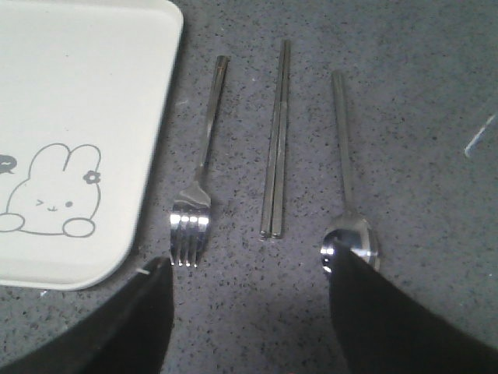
According to the camera on the gripper, do we move up or down to point at the white plate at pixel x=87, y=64? Answer: The gripper, to aim squarely at the white plate, must move in the image up.
How much approach distance remains between the fingertips and the white plate (centimeters)? Answer: To be level with the white plate, the gripper must still advance 24 centimeters.
Do you need to move left to be aligned with the white plate? Write 1 for yes and 0 for no. Answer: 1
